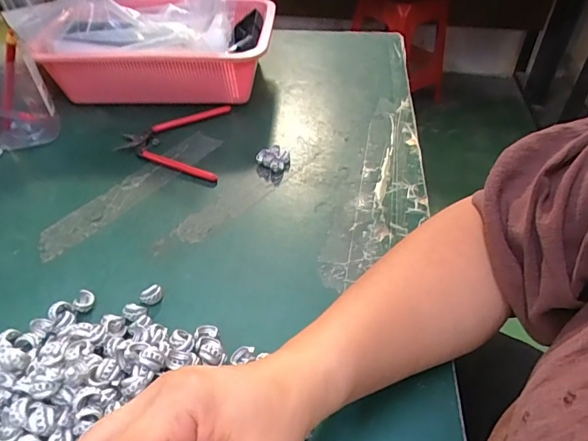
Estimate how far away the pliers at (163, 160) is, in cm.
51.8
